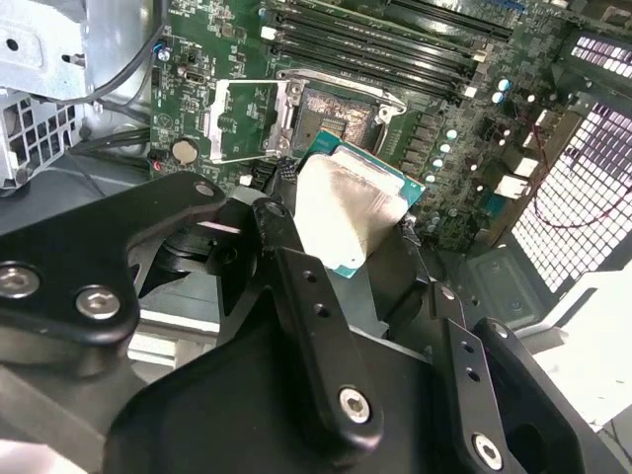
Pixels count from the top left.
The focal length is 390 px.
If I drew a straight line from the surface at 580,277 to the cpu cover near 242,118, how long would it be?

around 258 millimeters

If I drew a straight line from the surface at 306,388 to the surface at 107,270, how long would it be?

around 39 millimeters

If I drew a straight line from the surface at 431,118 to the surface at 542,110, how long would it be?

around 80 millimeters

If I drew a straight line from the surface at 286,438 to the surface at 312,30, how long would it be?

around 274 millimeters

